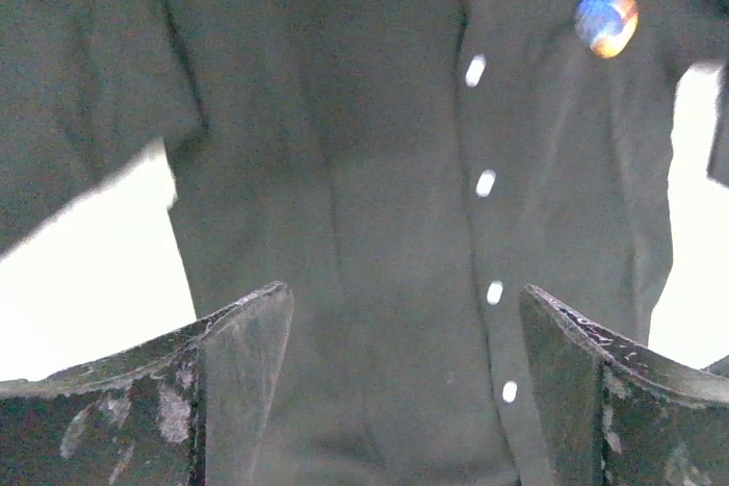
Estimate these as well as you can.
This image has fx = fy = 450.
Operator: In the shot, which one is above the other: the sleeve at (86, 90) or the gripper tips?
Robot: The sleeve at (86, 90).
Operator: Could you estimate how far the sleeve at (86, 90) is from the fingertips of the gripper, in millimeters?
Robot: 203 mm.
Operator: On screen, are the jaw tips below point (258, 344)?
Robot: No.
